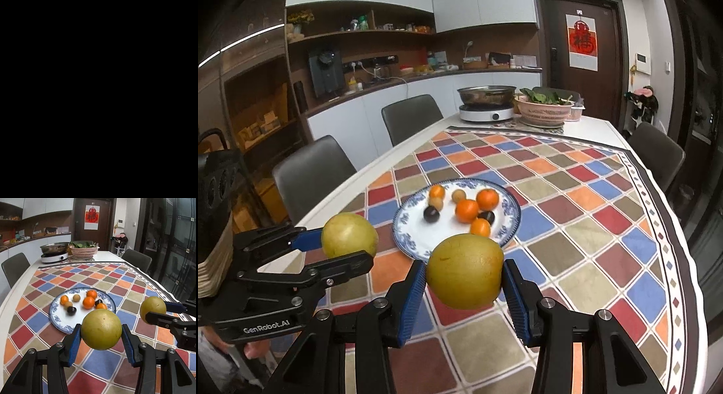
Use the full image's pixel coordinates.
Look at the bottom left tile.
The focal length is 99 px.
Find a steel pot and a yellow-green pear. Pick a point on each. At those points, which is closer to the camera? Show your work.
Steel pot: pixel (55, 248), depth ≈ 62.6 cm
Yellow-green pear: pixel (101, 329), depth ≈ 9.2 cm
Comparison: 9.2 < 62.6
Closer: yellow-green pear
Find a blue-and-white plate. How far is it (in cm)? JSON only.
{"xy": [59, 313], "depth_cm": 28.8}
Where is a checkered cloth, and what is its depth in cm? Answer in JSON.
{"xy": [118, 291], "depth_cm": 42.5}
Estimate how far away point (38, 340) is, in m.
0.212
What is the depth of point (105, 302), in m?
0.347
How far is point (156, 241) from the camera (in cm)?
210.7
